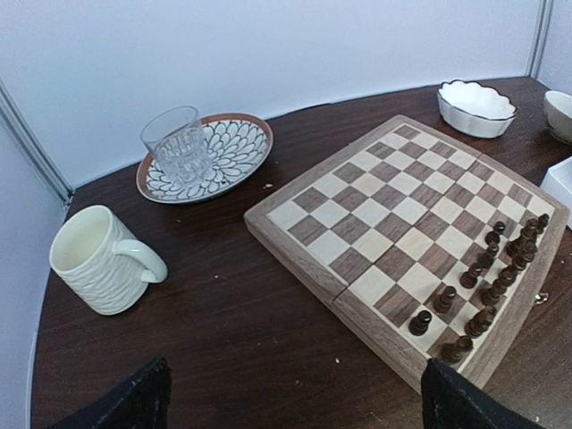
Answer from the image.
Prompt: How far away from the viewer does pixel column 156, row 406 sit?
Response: It's about 0.081 m away.

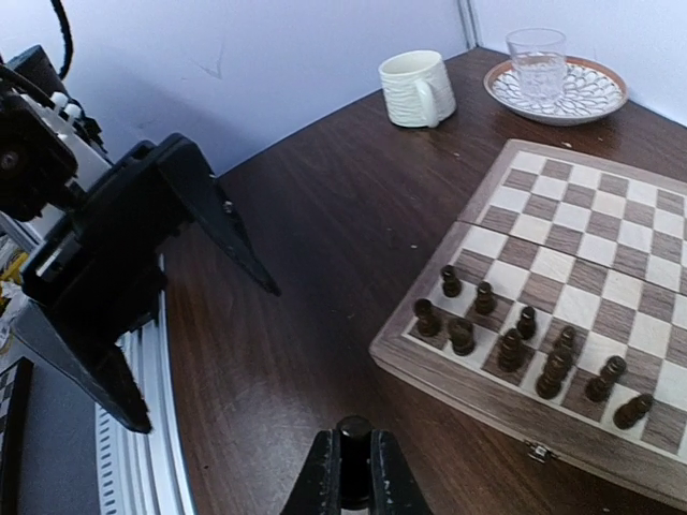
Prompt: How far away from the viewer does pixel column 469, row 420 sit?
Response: It's about 0.229 m away.

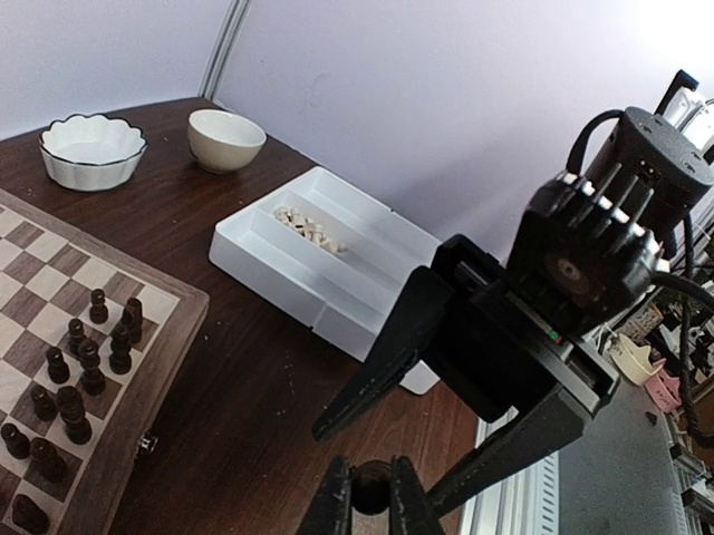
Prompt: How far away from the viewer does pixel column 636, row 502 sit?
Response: It's about 0.381 m away.

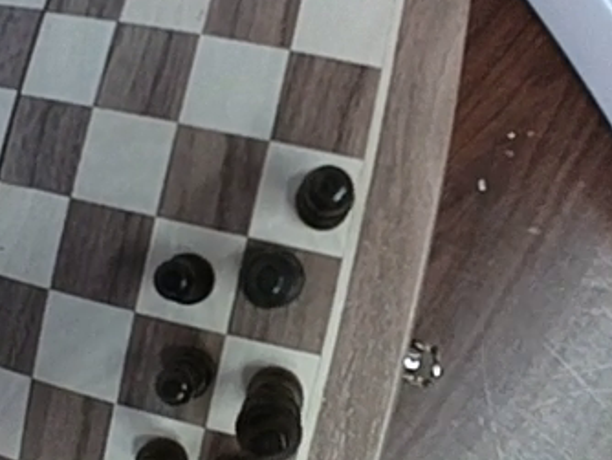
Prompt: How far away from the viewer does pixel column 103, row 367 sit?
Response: It's about 0.186 m away.

